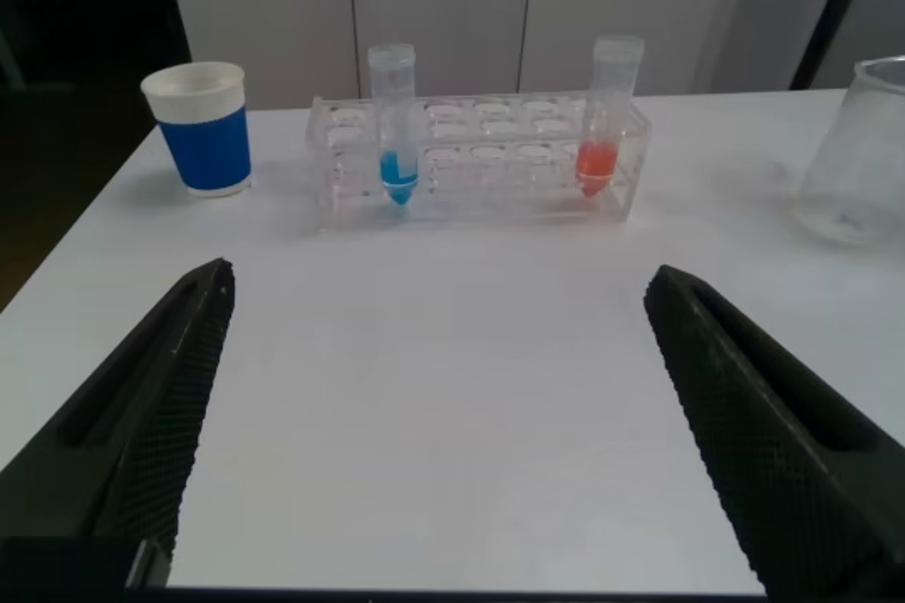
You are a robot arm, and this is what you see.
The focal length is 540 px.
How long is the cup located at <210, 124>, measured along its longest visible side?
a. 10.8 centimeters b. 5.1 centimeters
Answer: a.
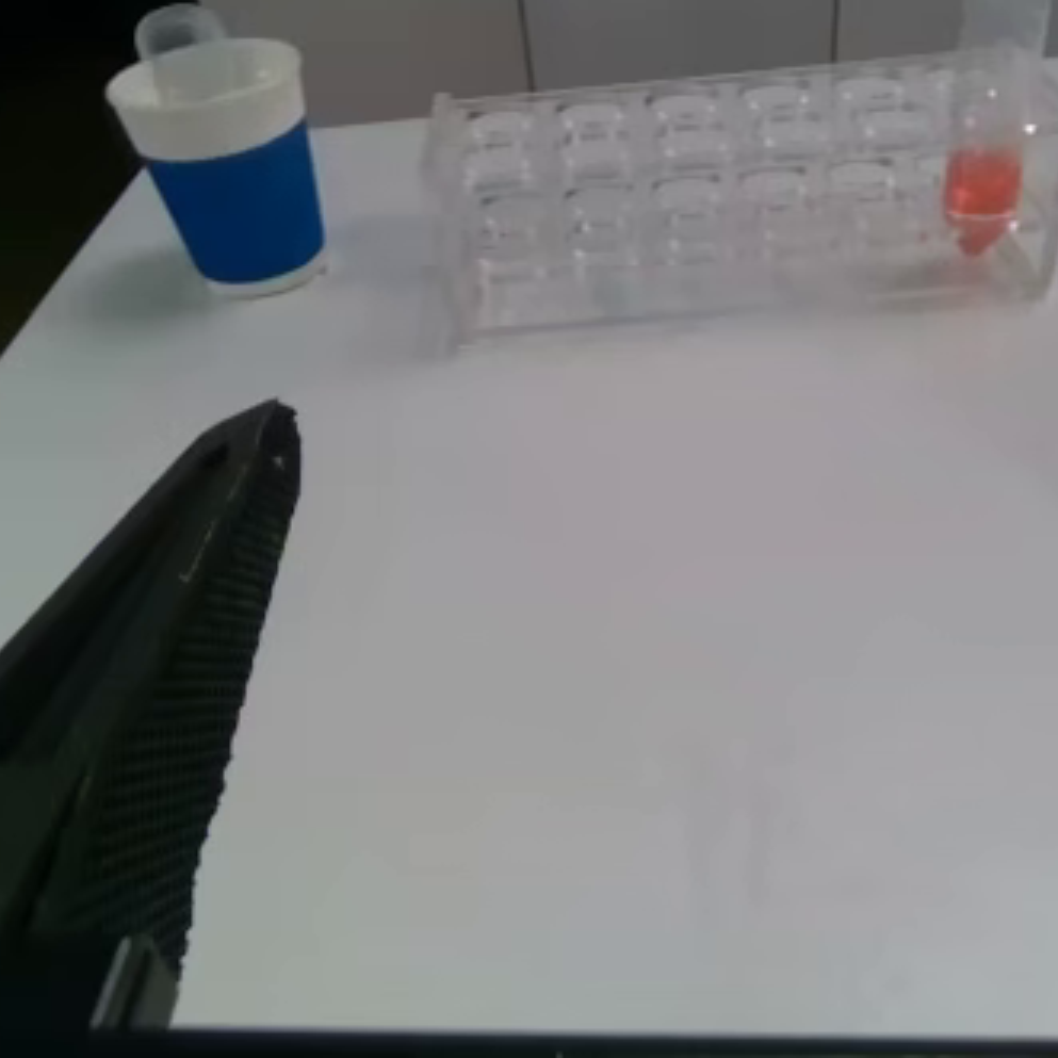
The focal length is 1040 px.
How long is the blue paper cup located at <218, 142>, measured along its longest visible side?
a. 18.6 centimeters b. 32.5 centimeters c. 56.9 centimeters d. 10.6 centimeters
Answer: d.
